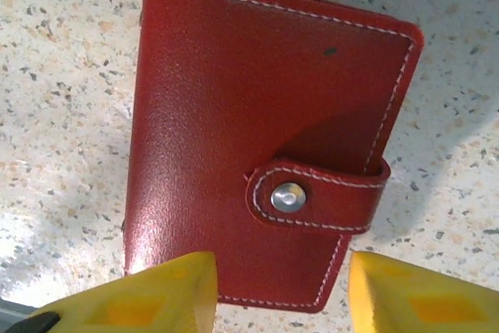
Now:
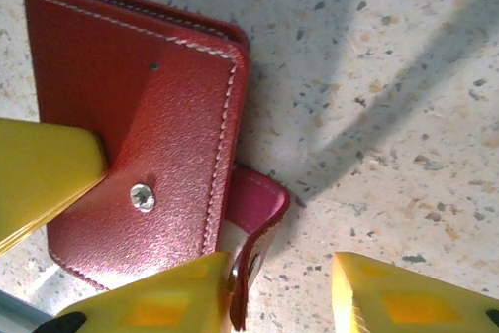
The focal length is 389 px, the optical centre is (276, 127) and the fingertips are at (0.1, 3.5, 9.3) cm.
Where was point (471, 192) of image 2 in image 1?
out of view
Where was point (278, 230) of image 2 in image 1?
[380, 208]
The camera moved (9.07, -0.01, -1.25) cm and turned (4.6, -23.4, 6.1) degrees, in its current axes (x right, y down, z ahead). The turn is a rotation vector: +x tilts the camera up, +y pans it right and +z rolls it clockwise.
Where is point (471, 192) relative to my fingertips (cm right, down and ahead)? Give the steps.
Same point in image 1: out of view, so can't triangulate
Depth by eye ≈ 9.1 cm
Right of the camera = (x - centre x) * depth / focal length = (471 - 276) * 9.1 / 389 = 4.6 cm
Down from the camera = (y - centre y) * depth / focal length = (192 - 127) * 9.1 / 389 = 1.5 cm
Offset = (right, down, depth) - fingertips = (4.6, 1.5, 9.1) - (0.1, 3.5, 9.3) = (4.5, -2.0, -0.2) cm
Would closing now pinch that exact spot? maybe
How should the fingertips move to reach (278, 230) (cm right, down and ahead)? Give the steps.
Same point in image 1: (380, 208)
Lens distortion: small
With the camera's turn undone = (380, 208) rotated by (-4.6, 23.4, -6.1) degrees = (602, 241)
Disparity in x = 602 - 278 = 324 px
Pixels from centre = 602 - 276 = 326 px
Depth = (focal length * move right - pixels from centre * move ahead) / disparity = (389 * 9.07 - 326 * (-1.25)) / 324 = (3528.23 - (-407.5)) / 324 = 3935.73 / 324 = 12.1 cm
Right of the camera = (x - centre x) * depth / focal length = (278 - 276) * 12.1 / 389 = 0.1 cm
Down from the camera = (y - centre y) * depth / focal length = (230 - 127) * 12.1 / 389 = 3.2 cm
Offset = (right, down, depth) - fingertips = (0.1, 3.2, 12.1) - (0.1, 3.5, 9.3) = (0.0, -0.3, 2.8) cm
Would closing now pinch that exact spot? no
